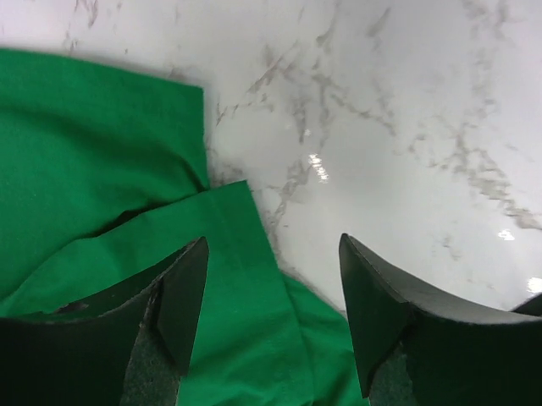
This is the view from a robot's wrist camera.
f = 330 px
Prompt: Quick one: lateral offset from the jaws to the green cloth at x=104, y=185?
Response: left 83 mm

Prompt: Could you estimate how far the green cloth is from the camera?
Response: around 163 mm

